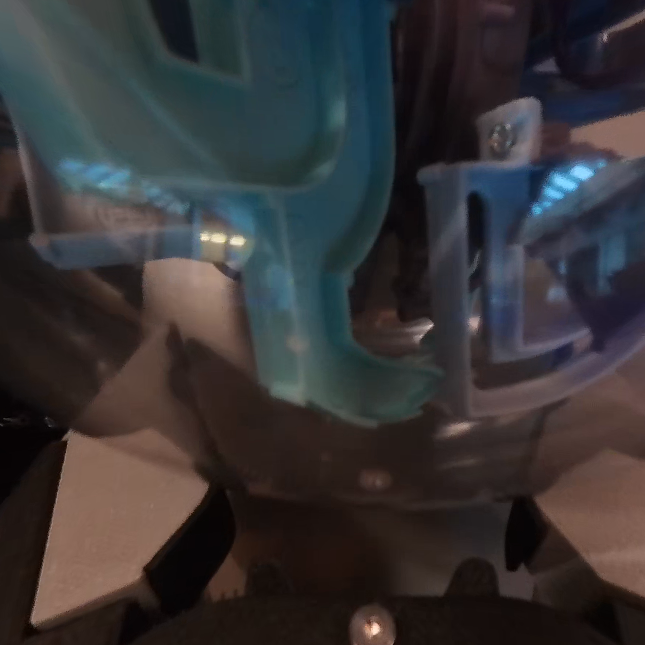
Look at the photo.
- What's the distance from my viewpoint to the spot at 192,573, in cm? A rough figure will do. Reply in plain English.
- The camera is 7 cm from the spot at 192,573.
- From where this photo was taken, how far away is the spot at 162,569, in cm? A rough figure will do. Reply in plain English.
- Approximately 6 cm.
- What depth does the camera see the spot at 406,67 at, in cm? A rough figure will do. Reply in plain English.
- Around 5 cm.
